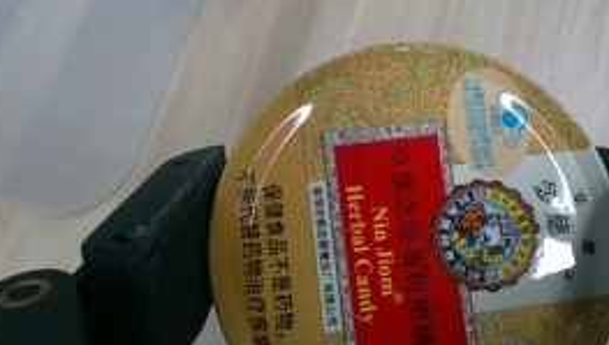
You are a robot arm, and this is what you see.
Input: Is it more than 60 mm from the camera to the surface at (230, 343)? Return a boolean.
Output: true
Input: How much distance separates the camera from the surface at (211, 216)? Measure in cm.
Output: 8.8
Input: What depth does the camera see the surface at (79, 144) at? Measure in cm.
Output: 18.6
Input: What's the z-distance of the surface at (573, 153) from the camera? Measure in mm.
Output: 79
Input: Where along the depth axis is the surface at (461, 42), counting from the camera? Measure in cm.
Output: 19.7
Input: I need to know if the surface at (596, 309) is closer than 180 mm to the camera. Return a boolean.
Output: true
